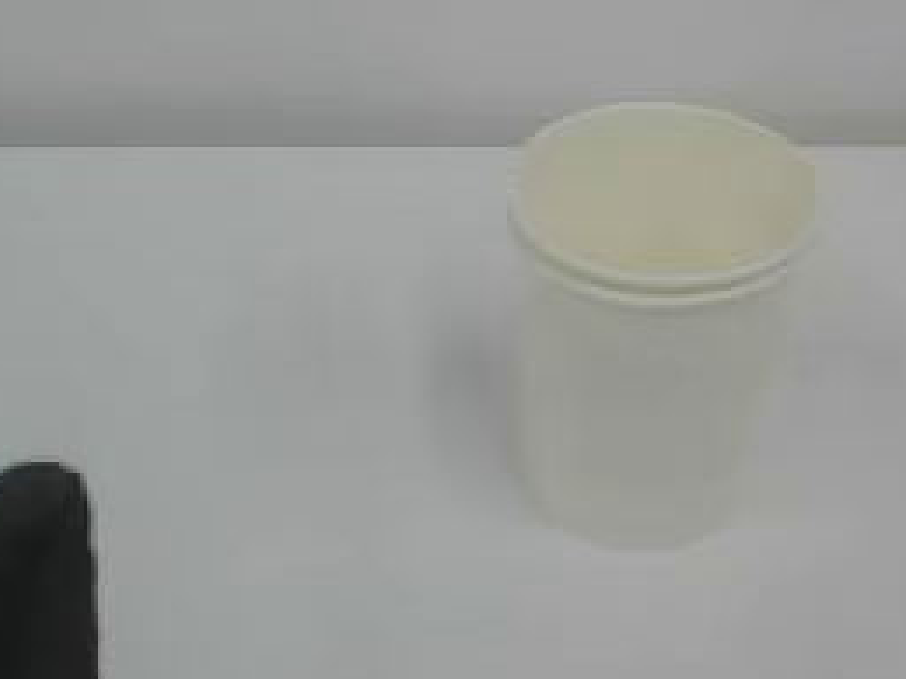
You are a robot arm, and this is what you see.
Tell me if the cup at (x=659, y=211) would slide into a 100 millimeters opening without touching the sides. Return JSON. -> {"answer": true}
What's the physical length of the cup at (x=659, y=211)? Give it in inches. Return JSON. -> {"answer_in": 4.1}
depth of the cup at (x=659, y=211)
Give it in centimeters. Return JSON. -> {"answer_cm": 41.0}
